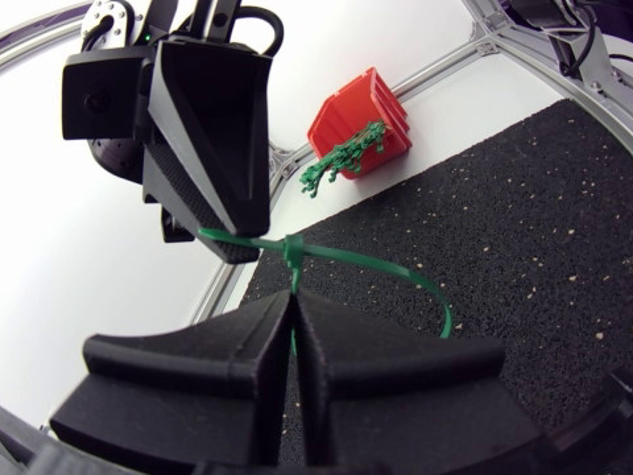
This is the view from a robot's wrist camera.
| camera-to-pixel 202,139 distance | 8.7cm |
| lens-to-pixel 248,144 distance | 10.4cm |
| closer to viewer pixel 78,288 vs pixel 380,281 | Pixel 380,281 |
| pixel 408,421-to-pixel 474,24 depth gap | 45.6cm |
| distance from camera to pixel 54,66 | 40.5cm |
